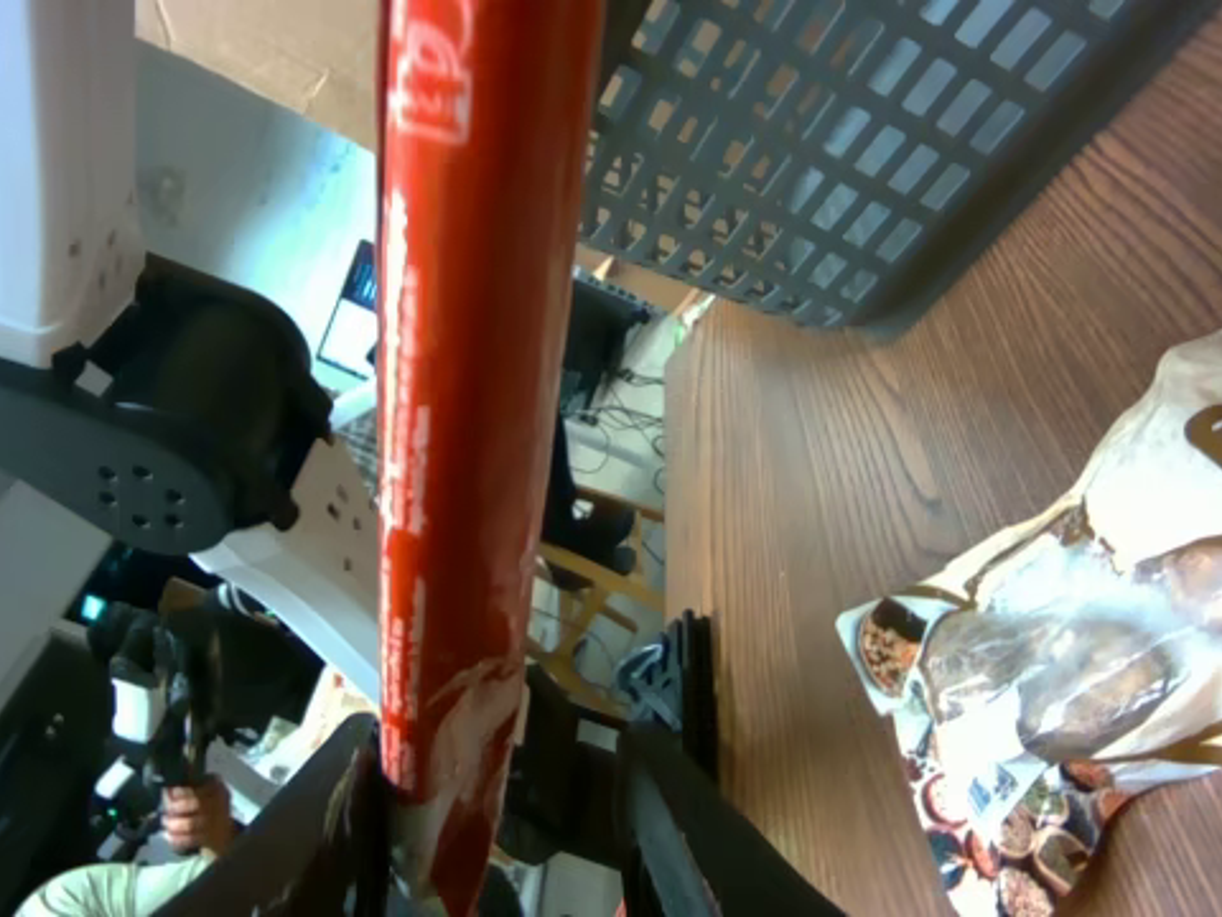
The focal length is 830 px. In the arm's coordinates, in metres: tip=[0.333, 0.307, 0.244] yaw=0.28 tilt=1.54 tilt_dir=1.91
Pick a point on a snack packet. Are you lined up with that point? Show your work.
Snack packet: pixel (1088, 666)
Spot straight below the gripper: right of the picture
Gap right in the picture ≈ -0.005 m
Gap up in the picture ≈ 0.144 m
Picture right, in the arm's axes = (cos(yaw), sin(yaw)) = (cos(0.28), sin(0.28)) = (0.961, 0.276)
Picture up, in the arm's axes = (-sin(yaw), cos(yaw)) = (-0.276, 0.961)
Move = gap right * picture right + gap up * picture up = -0.005 * (0.961, 0.276) + 0.144 * (-0.276, 0.961) = (-0.045, 0.137) m
Target = tip + move = (0.333, 0.307) + (-0.045, 0.137) = (0.288, 0.444) m
Length of the move = sqrt((-0.045)^2 + 0.137^2) = 0.144 m
Lined up (within 0.02 m)? 0.144 >= 0.02, so no
